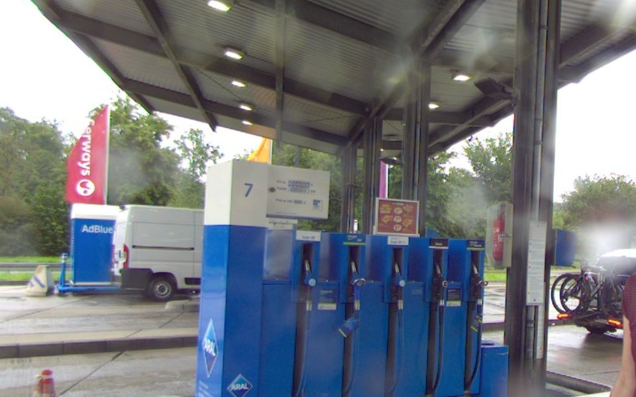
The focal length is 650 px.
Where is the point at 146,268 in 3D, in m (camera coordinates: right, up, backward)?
(-4.43, -1.80, -18.02)

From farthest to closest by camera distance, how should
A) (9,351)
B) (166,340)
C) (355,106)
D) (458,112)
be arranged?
(458,112), (355,106), (166,340), (9,351)

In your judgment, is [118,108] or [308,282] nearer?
[308,282]

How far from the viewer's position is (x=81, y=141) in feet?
91.0

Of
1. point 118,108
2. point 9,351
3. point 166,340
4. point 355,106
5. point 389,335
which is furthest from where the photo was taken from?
point 118,108

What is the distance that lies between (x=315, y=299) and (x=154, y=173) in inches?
1606

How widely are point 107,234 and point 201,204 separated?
52.4ft

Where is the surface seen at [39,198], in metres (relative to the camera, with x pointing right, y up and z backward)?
(-16.68, -0.12, -43.00)

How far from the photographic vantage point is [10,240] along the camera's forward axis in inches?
1610

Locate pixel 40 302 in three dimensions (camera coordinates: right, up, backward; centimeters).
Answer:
(-630, -234, -1610)

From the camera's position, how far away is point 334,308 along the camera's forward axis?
504 centimetres

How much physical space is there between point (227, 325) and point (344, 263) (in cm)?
98

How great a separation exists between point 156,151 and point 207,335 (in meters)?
40.3

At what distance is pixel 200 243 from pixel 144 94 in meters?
19.7

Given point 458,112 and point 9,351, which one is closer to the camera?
point 9,351

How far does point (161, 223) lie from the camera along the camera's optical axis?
18078 millimetres

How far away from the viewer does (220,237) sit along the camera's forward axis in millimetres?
4698

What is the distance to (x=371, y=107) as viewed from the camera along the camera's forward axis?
56.9 feet

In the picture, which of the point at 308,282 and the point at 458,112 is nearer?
the point at 308,282

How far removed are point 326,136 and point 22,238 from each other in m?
25.4

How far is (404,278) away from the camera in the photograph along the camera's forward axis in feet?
18.0

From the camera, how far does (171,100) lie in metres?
24.2

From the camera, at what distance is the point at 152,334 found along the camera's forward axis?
9.59 metres
